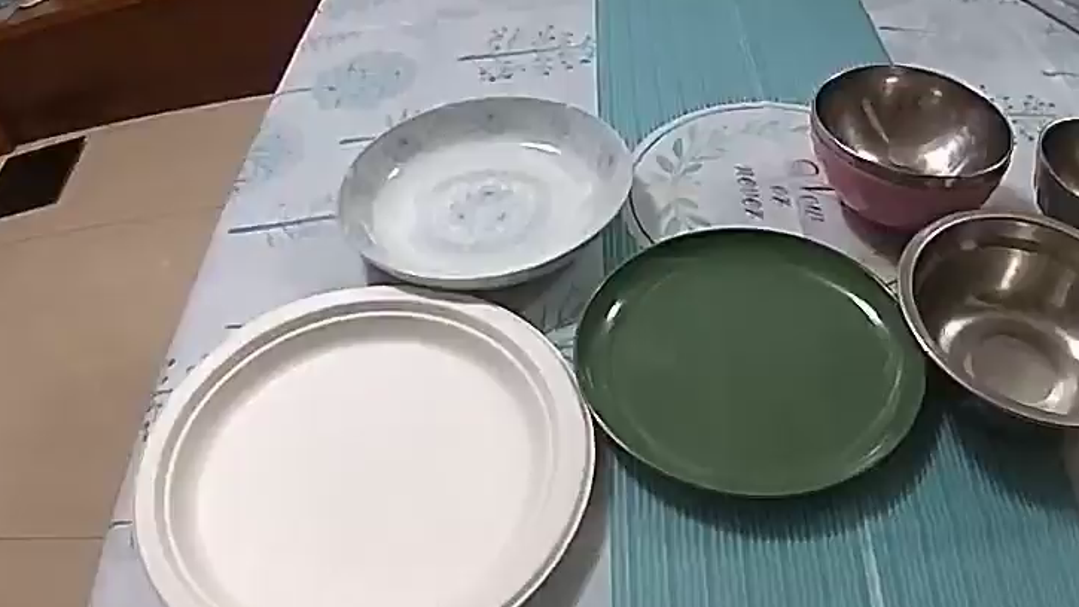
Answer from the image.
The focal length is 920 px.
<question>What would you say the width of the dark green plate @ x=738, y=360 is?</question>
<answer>17.5 cm</answer>
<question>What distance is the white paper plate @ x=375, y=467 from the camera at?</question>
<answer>43.8 cm</answer>
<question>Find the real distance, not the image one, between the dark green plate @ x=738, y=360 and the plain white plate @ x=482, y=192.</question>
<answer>20.8 cm</answer>
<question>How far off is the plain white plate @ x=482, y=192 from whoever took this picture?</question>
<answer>55.9 cm</answer>
